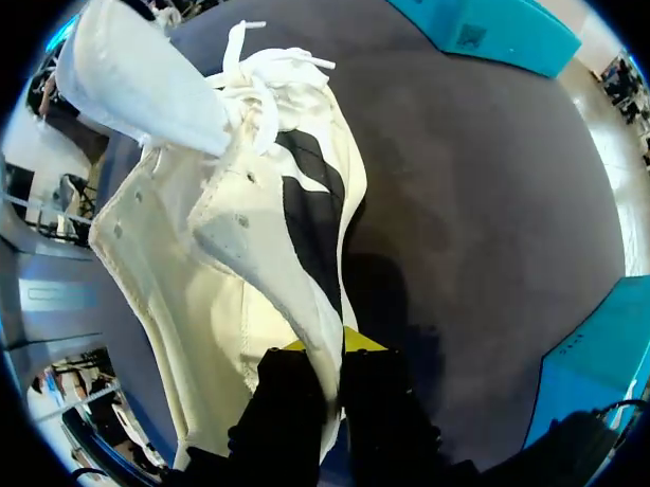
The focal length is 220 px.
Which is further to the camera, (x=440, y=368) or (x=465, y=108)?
(x=465, y=108)

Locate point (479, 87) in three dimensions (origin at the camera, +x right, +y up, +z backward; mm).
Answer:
(190, 198, -176)

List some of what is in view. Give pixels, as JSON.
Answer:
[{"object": "shoe", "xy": [237, 229]}]

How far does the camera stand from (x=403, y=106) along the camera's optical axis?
0.186m

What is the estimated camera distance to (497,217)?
16.2 cm

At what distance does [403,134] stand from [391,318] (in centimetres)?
16.5

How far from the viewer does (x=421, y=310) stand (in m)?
0.165

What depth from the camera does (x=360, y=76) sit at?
19.8 cm

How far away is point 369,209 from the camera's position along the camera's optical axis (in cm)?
18.1

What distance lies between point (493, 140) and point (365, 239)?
183 mm

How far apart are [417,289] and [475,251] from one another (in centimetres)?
6.4

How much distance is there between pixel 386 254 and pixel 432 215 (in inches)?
2.06

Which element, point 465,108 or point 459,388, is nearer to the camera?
point 459,388

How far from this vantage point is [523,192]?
0.521ft

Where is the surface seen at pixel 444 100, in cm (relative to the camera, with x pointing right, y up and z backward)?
(12.8, 15.8, -18.1)

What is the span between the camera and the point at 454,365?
15.4 centimetres

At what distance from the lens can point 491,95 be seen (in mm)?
173
